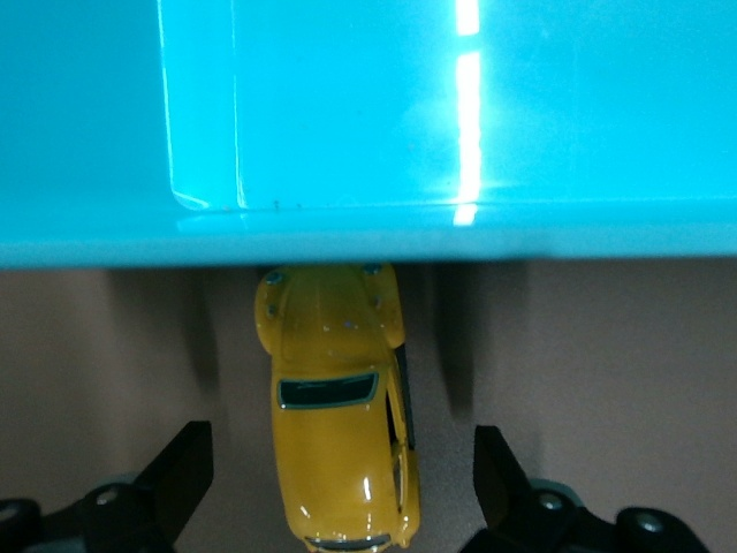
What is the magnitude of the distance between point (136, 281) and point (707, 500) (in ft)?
0.728

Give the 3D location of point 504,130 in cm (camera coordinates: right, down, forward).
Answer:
(4.3, -4.9, 14.5)

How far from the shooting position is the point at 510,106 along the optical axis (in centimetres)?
14.4

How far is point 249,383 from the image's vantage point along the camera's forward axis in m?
0.165

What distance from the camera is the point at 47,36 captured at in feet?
0.370

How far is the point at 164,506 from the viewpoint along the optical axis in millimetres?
118

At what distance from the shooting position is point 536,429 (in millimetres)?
161

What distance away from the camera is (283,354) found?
13.7cm

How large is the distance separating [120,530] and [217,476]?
8.5 centimetres

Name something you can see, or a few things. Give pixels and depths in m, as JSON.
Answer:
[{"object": "car", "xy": [341, 425], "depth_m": 0.129}]

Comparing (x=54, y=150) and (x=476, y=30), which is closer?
(x=54, y=150)

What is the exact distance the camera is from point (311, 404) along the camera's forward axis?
0.427 ft

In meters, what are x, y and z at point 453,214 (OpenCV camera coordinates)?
(0.027, -0.022, 0.148)

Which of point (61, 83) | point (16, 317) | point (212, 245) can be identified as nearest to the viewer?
point (212, 245)

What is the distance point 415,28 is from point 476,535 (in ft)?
0.473

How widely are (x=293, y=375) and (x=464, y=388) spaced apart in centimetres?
6.3

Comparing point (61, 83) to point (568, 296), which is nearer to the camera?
point (61, 83)

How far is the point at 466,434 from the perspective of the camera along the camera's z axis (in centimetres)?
16.3
